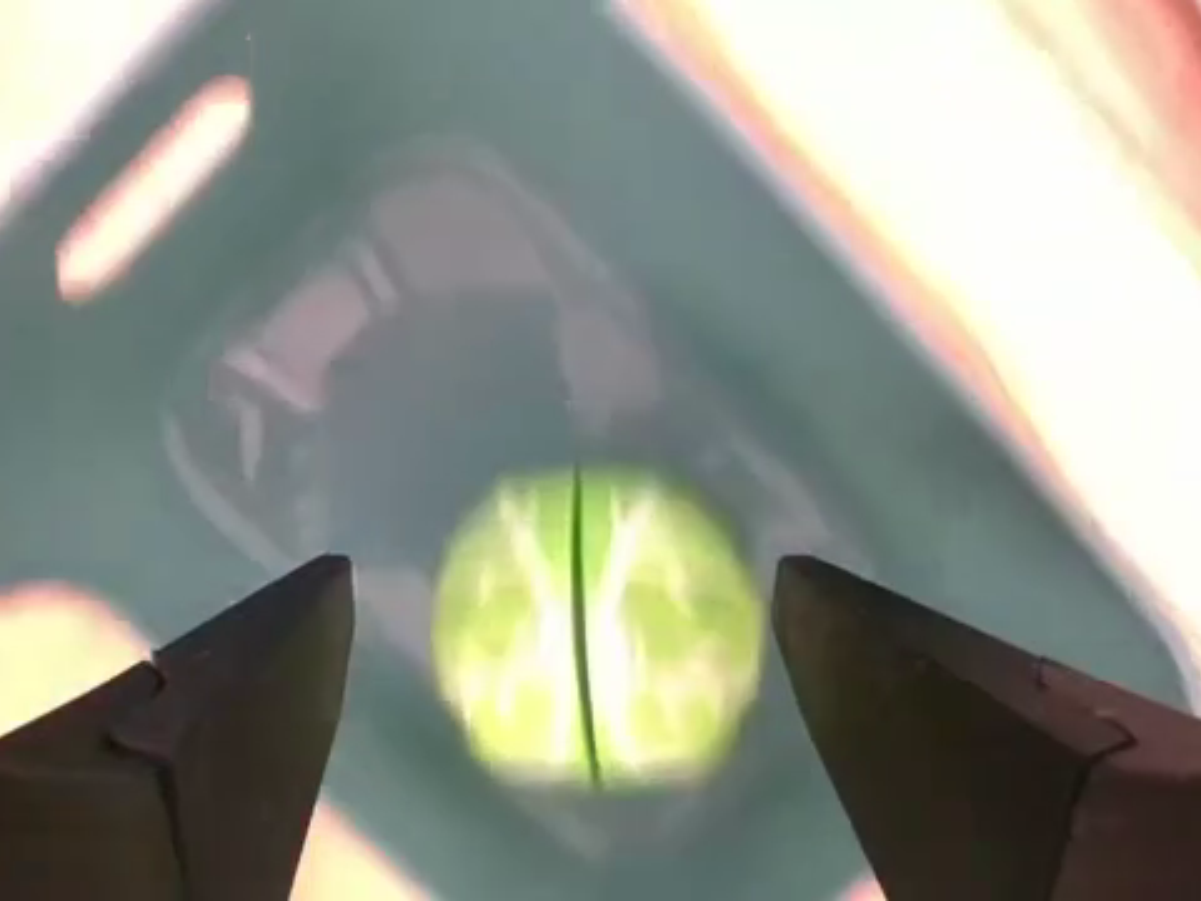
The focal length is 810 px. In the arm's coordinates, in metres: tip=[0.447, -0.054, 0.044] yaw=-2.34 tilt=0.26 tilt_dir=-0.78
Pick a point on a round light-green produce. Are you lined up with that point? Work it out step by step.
Round light-green produce: at (594, 624)
Going straight down, the gripper lands at: (569, 593)
Error right in the image ≈ 0.003 m
Error up in the image ≈ -0.005 m
Image right, in the arm's axes = (cos(yaw), sin(yaw)) = (cos(-2.34), sin(-2.34)) = (-0.696, -0.718)
Image up, in the arm's axes = (-sin(yaw), cos(yaw)) = (0.718, -0.696)
Move = error right * image right + error up * image up = 0.003 * (-0.696, -0.718) + (-0.005) * (0.718, -0.696) = (-0.006, 0.001) m
Target = tip + move = (0.447, -0.054) + (-0.006, 0.001) = (0.441, -0.053) m
Length of the move = sqrt((-0.006)^2 + 0.001^2) = 0.006 m
Lined up (within 0.02 m)? 0.006 < 0.02, so yes
